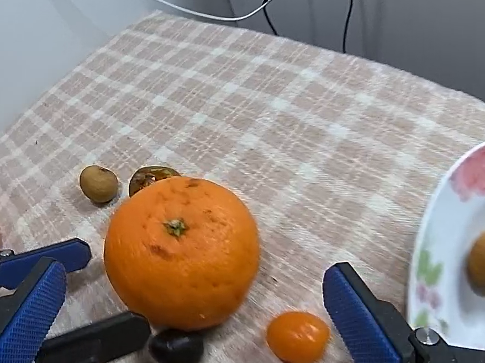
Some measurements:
How wide is the big orange at column 182, row 249 from the gripper's point of view? Round it. Reply in plain English.
=> My estimate is 3 inches.
